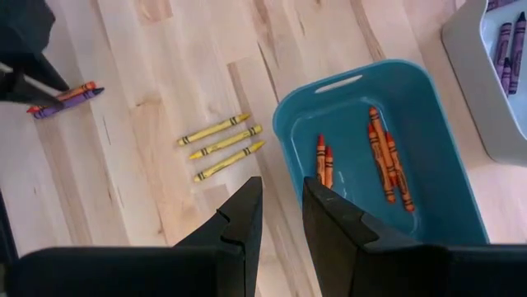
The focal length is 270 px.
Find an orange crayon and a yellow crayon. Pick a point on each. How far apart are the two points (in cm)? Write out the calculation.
Orange crayon: pixel (372, 134), depth: about 30.0 cm
Yellow crayon: pixel (249, 149), depth: about 31.3 cm
Offset in the image plane: about 13.9 cm
Depth offset = 31.3 - 30.0 = 1.3 cm
Total distance = sqrt(offset in the image plane^2 + depth offset^2) = sqrt(13.9^2 + 1.3^2) = 14.0 cm
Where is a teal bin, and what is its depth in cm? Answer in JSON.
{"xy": [324, 108], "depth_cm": 30.3}
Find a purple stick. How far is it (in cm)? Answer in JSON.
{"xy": [76, 100], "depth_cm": 32.7}
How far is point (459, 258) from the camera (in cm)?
3.5
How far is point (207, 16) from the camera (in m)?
0.326
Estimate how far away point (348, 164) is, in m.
0.305
